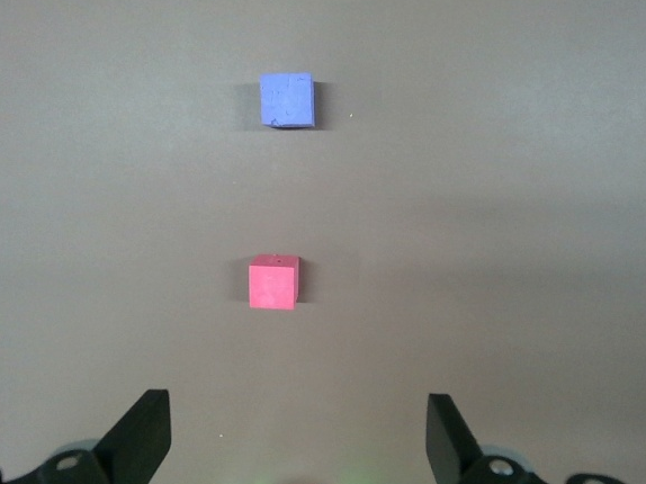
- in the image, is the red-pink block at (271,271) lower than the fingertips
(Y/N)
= N
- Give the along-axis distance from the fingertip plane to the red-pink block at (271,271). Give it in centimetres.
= 41
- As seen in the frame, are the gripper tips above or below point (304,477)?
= above
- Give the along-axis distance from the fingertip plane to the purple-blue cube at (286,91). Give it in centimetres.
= 38
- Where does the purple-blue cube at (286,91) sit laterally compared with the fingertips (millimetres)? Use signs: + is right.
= -38
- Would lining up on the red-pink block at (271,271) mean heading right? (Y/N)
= N
